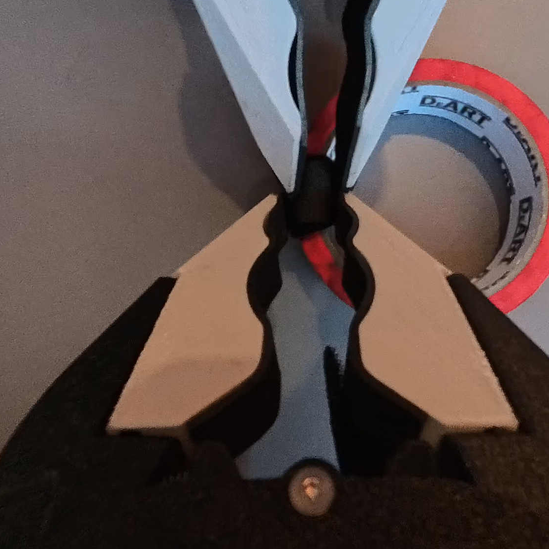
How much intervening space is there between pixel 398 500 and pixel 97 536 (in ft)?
0.120

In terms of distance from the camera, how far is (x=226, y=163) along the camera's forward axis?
0.169 meters

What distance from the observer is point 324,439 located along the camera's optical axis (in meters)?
0.170

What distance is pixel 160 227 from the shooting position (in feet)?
0.573

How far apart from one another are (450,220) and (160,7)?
15.6cm

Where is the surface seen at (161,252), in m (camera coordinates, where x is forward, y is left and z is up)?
(0.175, 0.047, 0.011)

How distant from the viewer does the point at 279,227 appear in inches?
4.99

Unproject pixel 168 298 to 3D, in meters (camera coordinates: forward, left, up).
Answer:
(0.091, 0.023, -0.004)

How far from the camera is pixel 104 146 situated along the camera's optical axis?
17.6 cm

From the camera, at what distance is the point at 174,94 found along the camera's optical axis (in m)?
0.171

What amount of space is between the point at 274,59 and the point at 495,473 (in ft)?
0.313

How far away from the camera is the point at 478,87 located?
5.08 inches

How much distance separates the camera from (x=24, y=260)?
18.4cm

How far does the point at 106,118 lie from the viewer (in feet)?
0.576

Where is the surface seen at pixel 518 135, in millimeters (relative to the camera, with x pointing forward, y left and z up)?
(132, -89, 52)

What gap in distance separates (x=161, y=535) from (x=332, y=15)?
0.543 feet
